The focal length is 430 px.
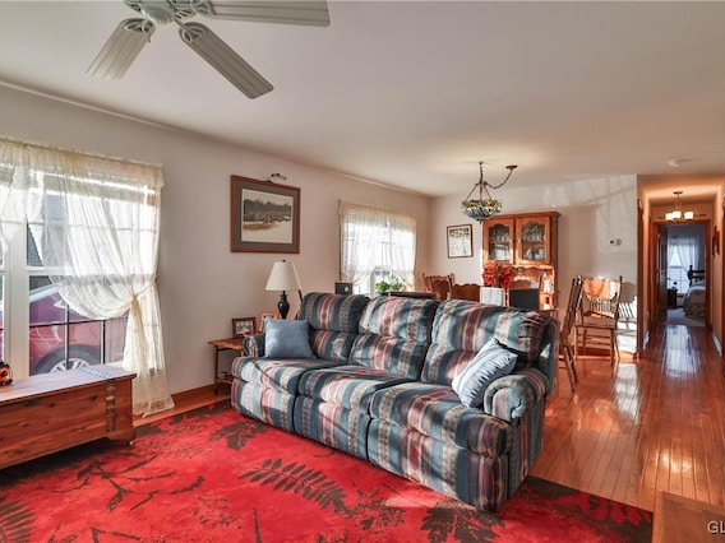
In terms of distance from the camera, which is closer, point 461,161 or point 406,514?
point 406,514

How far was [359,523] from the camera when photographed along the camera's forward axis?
2.05 meters

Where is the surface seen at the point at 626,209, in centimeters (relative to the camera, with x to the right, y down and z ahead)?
(346, -81, 582)

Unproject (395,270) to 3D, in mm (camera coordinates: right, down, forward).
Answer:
(491, -9, 6609)

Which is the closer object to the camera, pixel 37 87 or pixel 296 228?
pixel 37 87

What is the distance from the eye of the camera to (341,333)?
11.9ft

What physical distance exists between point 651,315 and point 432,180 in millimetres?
5136

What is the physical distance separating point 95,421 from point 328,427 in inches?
58.7

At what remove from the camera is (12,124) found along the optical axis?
2793 mm

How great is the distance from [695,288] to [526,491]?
10.3 meters

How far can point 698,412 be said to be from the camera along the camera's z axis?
11.9ft

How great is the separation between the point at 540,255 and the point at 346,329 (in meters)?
3.94

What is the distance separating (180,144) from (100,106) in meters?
0.73

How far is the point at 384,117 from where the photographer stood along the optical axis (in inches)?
135

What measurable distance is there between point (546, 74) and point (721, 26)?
802 millimetres

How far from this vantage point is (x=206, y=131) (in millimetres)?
3778

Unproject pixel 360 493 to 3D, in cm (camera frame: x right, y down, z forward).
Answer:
(-1, 120, 231)

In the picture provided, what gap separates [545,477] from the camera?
8.35ft

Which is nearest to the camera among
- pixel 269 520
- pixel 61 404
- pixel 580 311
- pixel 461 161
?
pixel 269 520

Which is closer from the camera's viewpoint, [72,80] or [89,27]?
[89,27]

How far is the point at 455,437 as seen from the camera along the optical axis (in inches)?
87.5

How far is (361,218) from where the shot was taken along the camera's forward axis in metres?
5.93

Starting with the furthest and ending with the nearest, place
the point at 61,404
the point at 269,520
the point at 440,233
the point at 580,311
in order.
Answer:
the point at 440,233
the point at 580,311
the point at 61,404
the point at 269,520
